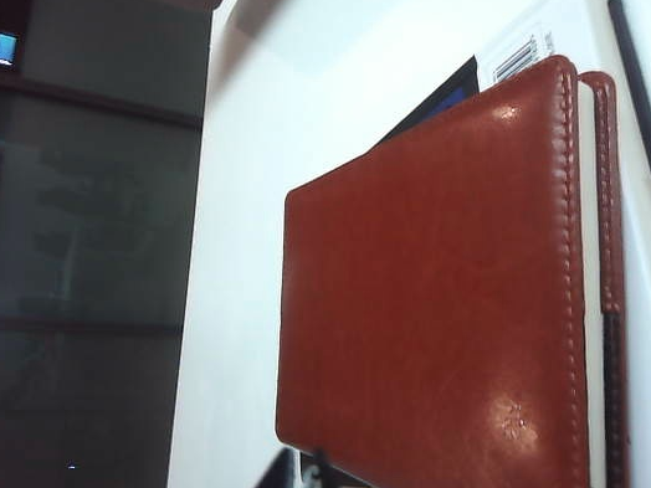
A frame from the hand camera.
What's the distance from my viewpoint to the red book seen at (x=442, y=307)?
Answer:
20 centimetres
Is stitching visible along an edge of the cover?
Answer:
Yes, it is visible.
Which is the more distant of the spot at pixel (x=559, y=318) and the spot at pixel (x=20, y=486)?
Answer:
the spot at pixel (x=20, y=486)
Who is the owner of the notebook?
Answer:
The owner of the notebook cannot be determined from the photo.
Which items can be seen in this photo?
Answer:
A reddish-brown notebook, a white surface, a printed barcode, a dark panel at the left and part of a dark gripper at the bottom can be seen.
